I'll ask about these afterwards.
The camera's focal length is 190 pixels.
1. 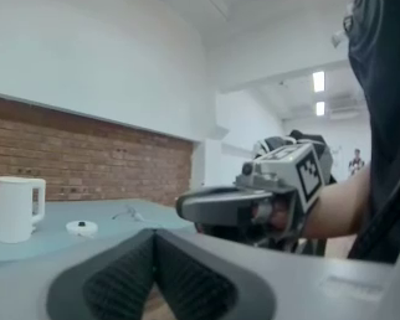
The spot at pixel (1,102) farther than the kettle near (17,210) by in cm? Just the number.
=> 27.7
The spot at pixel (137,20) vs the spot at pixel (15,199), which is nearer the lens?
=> spot at pixel (15,199)
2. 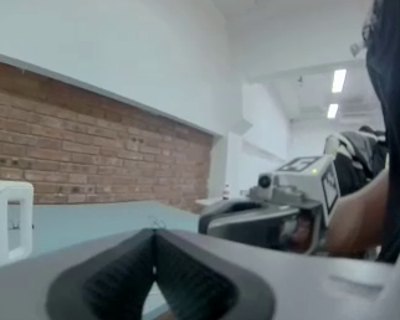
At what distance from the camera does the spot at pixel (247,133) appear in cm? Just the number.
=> 271.5
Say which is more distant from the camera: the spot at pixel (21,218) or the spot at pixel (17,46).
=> spot at pixel (17,46)
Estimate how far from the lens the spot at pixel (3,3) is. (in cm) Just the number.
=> 34.4
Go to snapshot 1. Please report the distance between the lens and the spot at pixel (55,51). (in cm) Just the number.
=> 87.5
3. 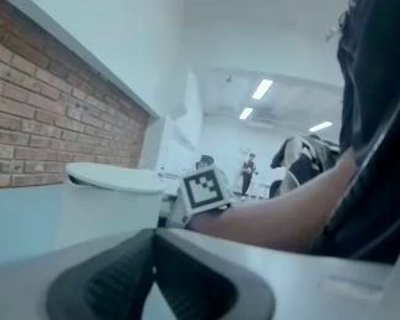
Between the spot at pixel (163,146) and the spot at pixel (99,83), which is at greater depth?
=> spot at pixel (163,146)
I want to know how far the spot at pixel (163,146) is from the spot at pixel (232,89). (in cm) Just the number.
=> 298.8
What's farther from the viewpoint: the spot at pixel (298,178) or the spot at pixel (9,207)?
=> spot at pixel (298,178)
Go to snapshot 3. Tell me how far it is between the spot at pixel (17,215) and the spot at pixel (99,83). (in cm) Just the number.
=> 88.0
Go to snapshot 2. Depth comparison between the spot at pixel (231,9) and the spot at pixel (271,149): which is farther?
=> spot at pixel (271,149)
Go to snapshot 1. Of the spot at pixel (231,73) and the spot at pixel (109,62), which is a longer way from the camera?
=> spot at pixel (231,73)
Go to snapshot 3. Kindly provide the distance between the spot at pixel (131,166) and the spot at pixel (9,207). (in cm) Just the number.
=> 136.6
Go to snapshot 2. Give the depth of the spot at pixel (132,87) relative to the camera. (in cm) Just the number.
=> 101.5
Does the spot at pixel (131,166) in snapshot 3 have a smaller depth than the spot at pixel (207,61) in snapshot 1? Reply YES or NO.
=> YES.
